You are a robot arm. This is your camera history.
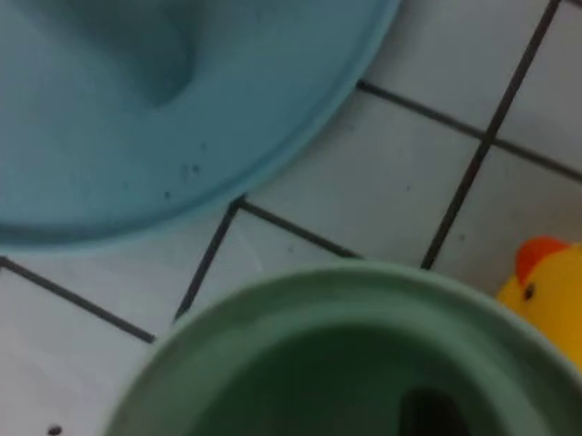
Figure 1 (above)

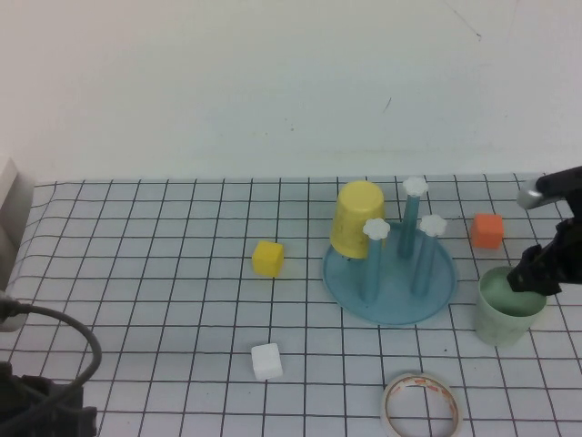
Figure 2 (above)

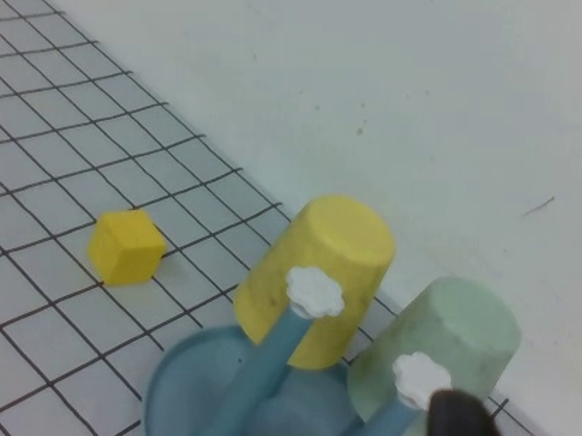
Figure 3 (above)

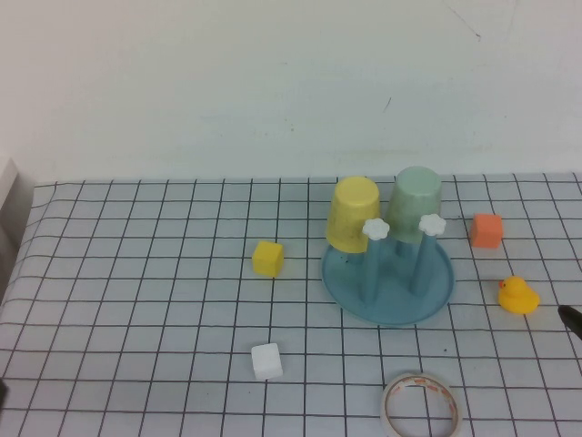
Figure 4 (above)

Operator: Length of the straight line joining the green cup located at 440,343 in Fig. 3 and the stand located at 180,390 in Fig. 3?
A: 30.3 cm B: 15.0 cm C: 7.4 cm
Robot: B
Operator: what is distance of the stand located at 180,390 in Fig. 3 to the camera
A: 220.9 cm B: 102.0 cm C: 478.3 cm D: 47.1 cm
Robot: D
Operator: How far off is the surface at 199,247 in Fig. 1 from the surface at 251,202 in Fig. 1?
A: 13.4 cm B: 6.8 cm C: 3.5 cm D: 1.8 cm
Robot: D
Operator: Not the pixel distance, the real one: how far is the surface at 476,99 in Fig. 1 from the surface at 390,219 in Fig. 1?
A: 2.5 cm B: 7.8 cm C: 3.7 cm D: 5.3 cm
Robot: C
